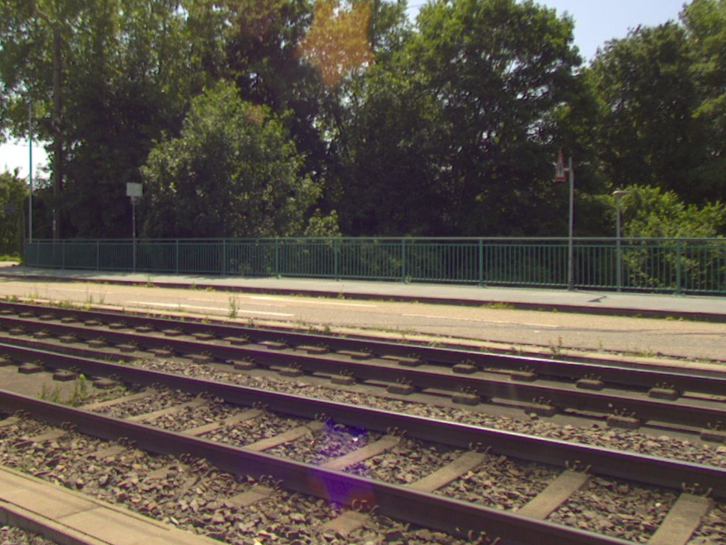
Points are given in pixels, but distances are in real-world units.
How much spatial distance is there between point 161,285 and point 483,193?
2568 centimetres

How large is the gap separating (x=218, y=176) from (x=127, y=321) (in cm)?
1757

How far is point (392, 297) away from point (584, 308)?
4.46 meters

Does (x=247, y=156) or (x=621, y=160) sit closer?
(x=247, y=156)

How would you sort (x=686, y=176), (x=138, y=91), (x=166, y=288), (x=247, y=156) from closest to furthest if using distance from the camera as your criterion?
(x=166, y=288) < (x=247, y=156) < (x=138, y=91) < (x=686, y=176)

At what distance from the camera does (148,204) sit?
1309 inches

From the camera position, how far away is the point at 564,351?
8.96 metres

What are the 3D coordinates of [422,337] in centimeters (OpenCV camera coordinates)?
(72, 80, 983)

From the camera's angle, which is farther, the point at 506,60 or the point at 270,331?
the point at 506,60

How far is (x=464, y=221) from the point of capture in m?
39.0

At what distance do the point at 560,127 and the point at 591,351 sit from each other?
30.5 m

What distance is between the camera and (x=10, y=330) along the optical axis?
421 inches

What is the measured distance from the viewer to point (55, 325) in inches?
420

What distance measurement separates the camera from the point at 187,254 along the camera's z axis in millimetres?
33006

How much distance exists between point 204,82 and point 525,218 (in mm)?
17549

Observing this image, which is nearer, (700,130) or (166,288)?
(166,288)

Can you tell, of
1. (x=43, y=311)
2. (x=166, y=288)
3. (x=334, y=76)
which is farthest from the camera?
(x=334, y=76)

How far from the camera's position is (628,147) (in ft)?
168

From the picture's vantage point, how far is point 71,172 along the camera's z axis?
33.2m

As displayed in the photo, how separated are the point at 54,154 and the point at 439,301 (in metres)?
31.5

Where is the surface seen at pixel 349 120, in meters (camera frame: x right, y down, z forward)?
(-0.85, -8.69, 43.79)

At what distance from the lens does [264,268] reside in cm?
2813

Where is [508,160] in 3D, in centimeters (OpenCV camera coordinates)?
(702, -544, 3810)
